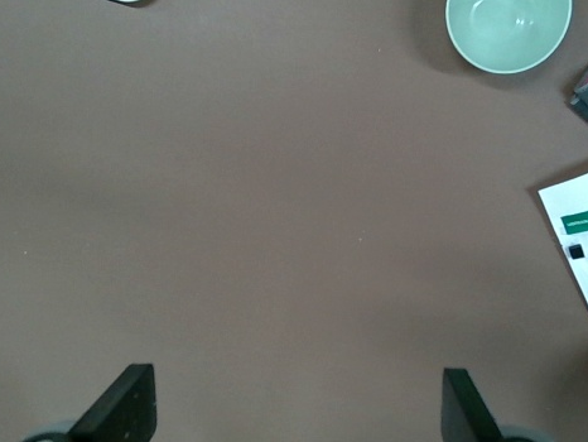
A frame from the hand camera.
**Question:** Along the viewing direction, how far away is point (569, 181)?
(A) 519 mm
(B) 325 mm
**Answer:** A

**Question:** Report the depth value at point (128, 246).
(A) 1252 mm
(B) 610 mm
**Answer:** B

**Question:** I'm trying to figure out if point (196, 306) or point (485, 19) is closer to the camera. Which?
(A) point (196, 306)
(B) point (485, 19)
**Answer:** B

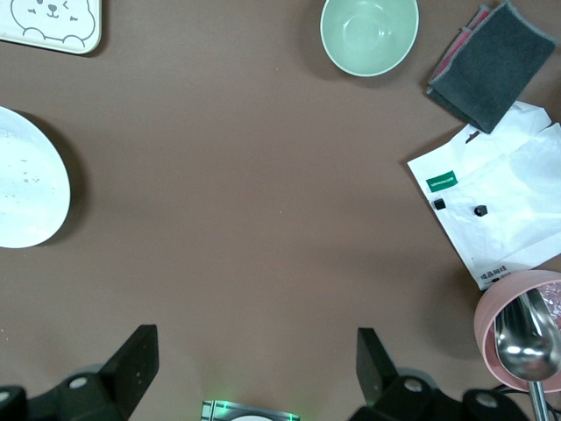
**Question:** Along the viewing direction, how far away is point (366, 215)?
(A) 1083 mm
(B) 546 mm
**Answer:** B

**Question:** Report the depth value at point (198, 337).
(A) 627 mm
(B) 1109 mm
(C) 355 mm
**Answer:** A

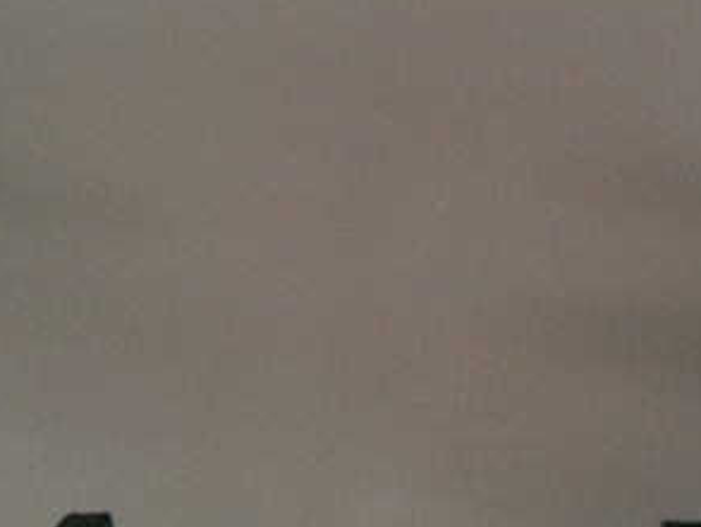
**Question:** Along the viewing direction, how far away is point (450, 463)?
(A) 609 mm
(B) 2683 mm
(C) 290 mm
(D) 1278 mm
**Answer:** A

**Question:** Report the depth value at point (10, 264).
(A) 1025 mm
(B) 1748 mm
(C) 601 mm
(D) 2981 mm
**Answer:** C

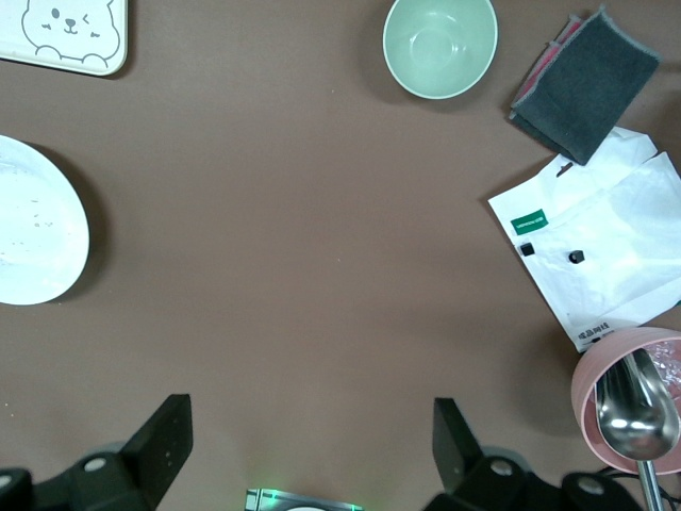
**Question:** Along the viewing direction, how far away is point (472, 130)?
(A) 876 mm
(B) 508 mm
**Answer:** B

**Question:** Report the depth value at point (49, 221).
(A) 552 mm
(B) 1135 mm
**Answer:** A

